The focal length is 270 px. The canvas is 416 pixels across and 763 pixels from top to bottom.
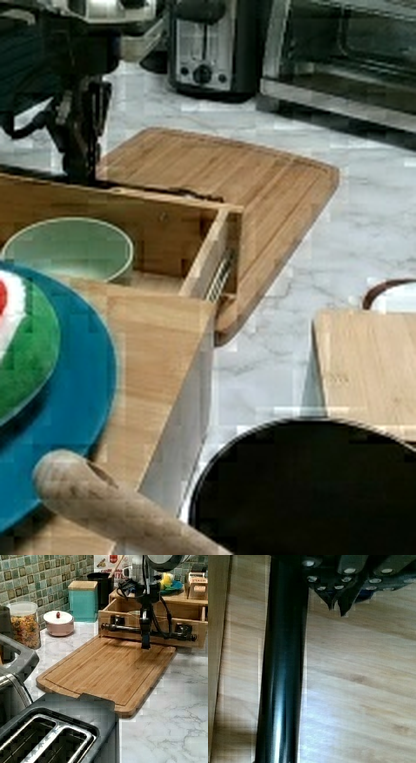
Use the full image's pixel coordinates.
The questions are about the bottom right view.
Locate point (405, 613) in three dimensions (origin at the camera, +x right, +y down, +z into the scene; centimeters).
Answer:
(7.2, -3.5, 21.5)

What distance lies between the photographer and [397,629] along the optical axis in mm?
214

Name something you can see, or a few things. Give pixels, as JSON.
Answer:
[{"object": "handle", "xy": [281, 668]}]

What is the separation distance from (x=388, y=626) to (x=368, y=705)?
0.063 metres

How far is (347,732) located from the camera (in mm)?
204

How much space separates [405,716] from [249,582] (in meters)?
0.159

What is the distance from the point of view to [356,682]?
0.682ft

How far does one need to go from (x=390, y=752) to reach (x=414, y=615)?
0.106m

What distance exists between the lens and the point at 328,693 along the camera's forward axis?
0.206 metres

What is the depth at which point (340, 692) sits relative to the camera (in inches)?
8.13

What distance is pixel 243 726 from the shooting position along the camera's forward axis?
202 millimetres

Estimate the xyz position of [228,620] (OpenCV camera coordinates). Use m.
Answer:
(-0.067, -0.031, 0.208)

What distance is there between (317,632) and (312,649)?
0.047 ft

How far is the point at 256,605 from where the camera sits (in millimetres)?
210

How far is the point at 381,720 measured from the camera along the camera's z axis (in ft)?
0.678
